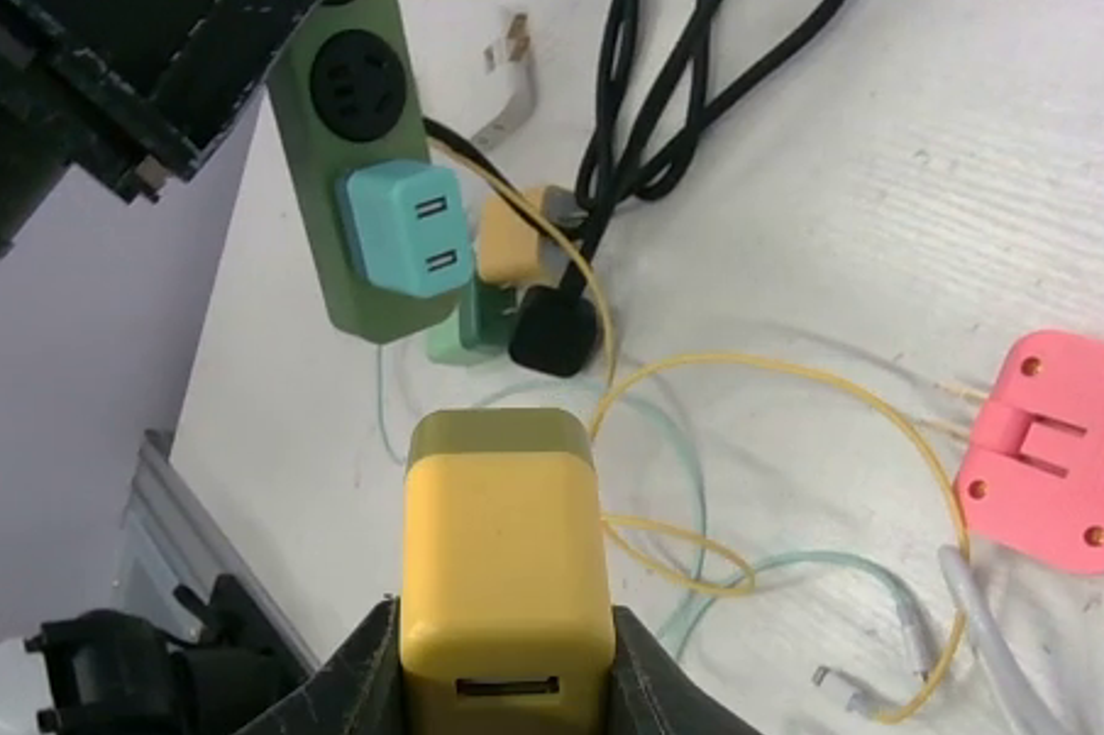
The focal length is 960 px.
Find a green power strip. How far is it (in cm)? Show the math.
Position in the image: (345, 106)
Edge pixels: (281, 129), (413, 94)
Size in the image = √((413 − 281)² + (129 − 94)²) = 137 px
True size ≈ 4.8 cm
Depth = focal length × true size ÷ size in the image = 960 × 4.8 ÷ 137 = 33.6 cm
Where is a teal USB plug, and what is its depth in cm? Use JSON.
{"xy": [406, 223], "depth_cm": 31.0}
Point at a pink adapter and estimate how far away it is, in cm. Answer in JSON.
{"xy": [1090, 428], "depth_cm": 27.4}
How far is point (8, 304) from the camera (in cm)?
69.6
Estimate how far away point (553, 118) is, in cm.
46.7
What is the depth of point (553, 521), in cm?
12.5
